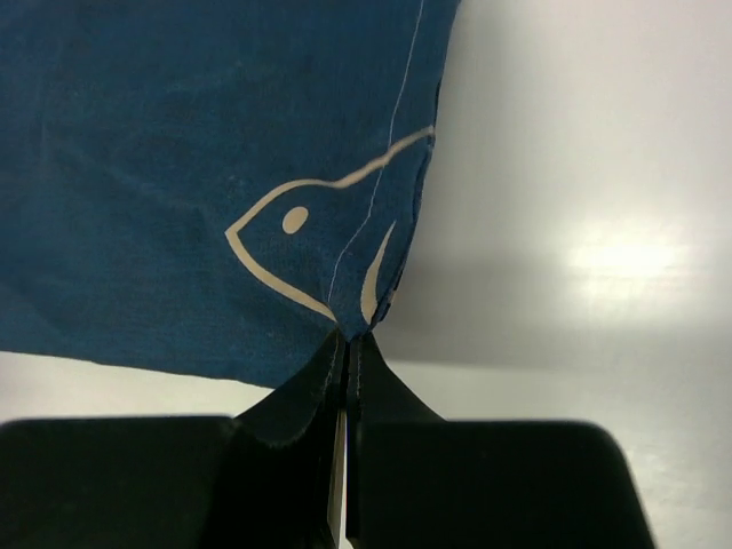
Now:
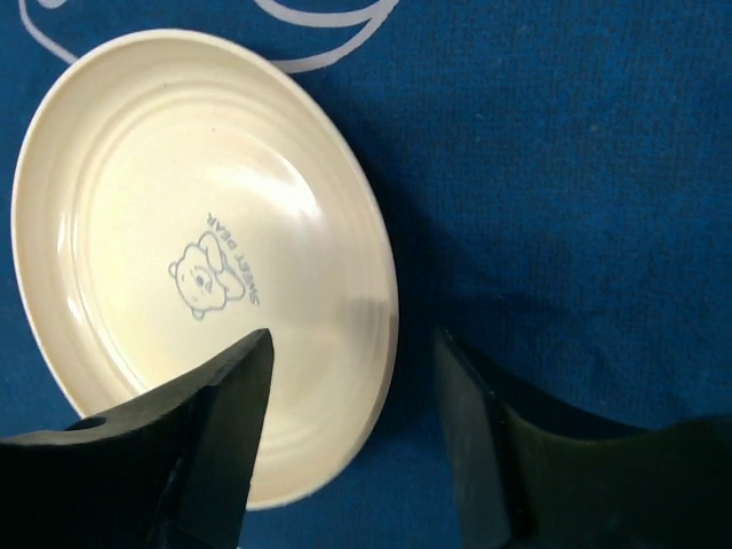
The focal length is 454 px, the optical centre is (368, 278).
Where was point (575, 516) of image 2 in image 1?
on the gripper
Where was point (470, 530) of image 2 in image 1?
on the gripper
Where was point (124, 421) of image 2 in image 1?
on the gripper
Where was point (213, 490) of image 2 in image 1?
on the gripper
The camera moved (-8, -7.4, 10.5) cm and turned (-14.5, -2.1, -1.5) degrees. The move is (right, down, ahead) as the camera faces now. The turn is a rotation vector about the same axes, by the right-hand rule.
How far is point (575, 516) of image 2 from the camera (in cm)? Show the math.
In image 1: it moves with the camera, so can't triangulate
Depth: about 5.5 cm
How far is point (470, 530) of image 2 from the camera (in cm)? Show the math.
In image 1: it moves with the camera, so can't triangulate
Depth: about 10.0 cm
